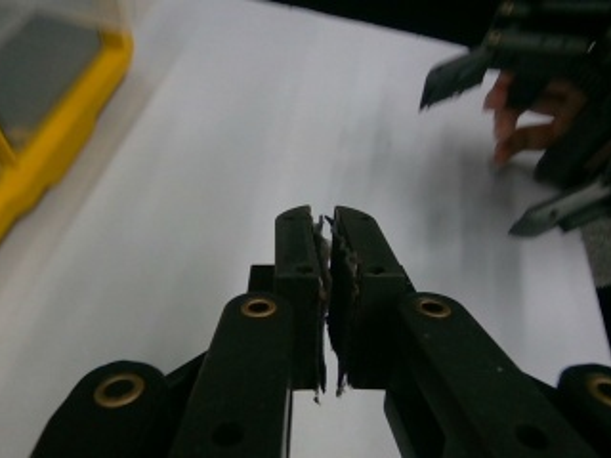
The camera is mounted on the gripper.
Camera-to-spot at (279, 157) range? (in inches)
=> Approximately 11.4 inches.
I need the actual distance from the spot at (279, 157) to the spot at (189, 170), not the on-screen one. (in inches)
=> Best guess: 2.5 inches.
For my depth test, please say which of the spot at (189, 170) and the spot at (377, 270) is the farther object.
=> Farther: the spot at (189, 170)
Could you work out the distance between the spot at (377, 270) and the spot at (77, 90)? (in inches)
=> About 10.2 inches apart.
What depth does the camera see the spot at (352, 90) at? (in inches)
=> About 13.5 inches from the camera.
How far back from the lens is the spot at (413, 323)? (in inches)
=> Around 2.7 inches.
